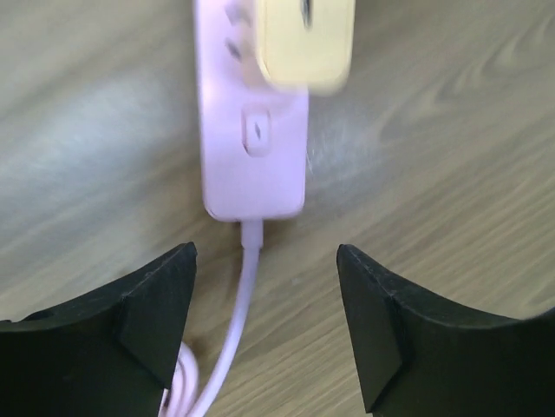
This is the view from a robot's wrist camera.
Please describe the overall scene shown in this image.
A pale pink power strip with a matching cord lies on a wood-grained surface. A cream-coloured block-like object, possibly a plug, sits at its upper end, partly cut off by the top of the image. Two dark gripper fingers extend into view from the lower left and lower right.

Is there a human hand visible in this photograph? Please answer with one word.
No

How far back from the lens is the point at <256, 174>, in cm? Round it. Digits only.
14

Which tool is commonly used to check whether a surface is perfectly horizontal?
A spirit level

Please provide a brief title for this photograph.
Power Strip Between Gripper Fingers

